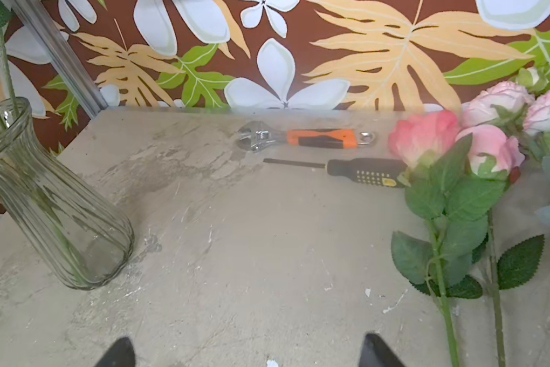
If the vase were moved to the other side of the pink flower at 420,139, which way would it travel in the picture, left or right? right
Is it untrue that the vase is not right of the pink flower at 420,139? no
